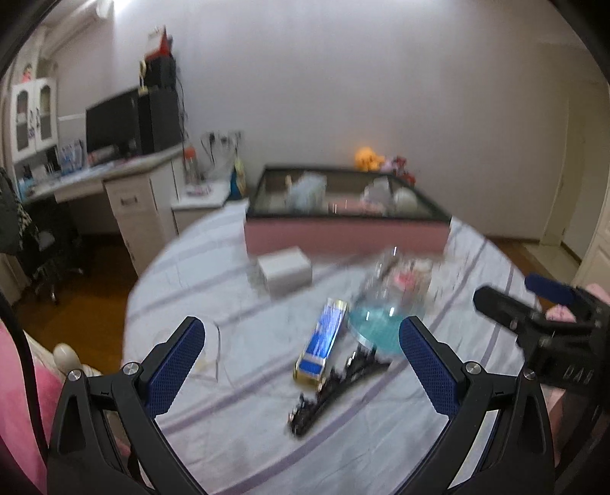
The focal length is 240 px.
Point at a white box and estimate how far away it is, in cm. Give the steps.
Pixel: (284, 269)
Edge pixels: (263, 279), (310, 261)
Size in pixels = √((310 - 263)² + (279 - 261)²) = 50 px
Physical size ≈ 5.1 cm
Depth = focal length · physical size / size in pixels = 240 · 5.1 / 50 = 24.5 cm
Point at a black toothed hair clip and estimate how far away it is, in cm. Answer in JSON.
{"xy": [336, 388], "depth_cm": 13.9}
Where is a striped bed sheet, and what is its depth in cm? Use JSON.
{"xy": [236, 419], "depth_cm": 11.9}
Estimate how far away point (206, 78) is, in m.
1.027
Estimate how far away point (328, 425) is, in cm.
11.9
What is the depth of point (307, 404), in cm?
12.7
